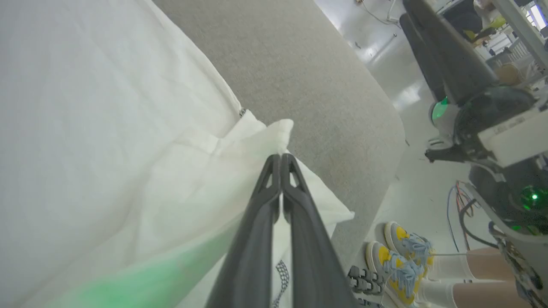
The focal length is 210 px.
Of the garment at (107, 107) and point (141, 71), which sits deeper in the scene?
Point (141, 71).

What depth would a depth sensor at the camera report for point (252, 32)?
275 millimetres.

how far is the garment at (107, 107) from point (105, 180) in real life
53 millimetres.

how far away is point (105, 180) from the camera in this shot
129 millimetres.

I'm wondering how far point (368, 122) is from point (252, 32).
234 millimetres.

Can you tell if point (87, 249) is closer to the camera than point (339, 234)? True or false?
True.

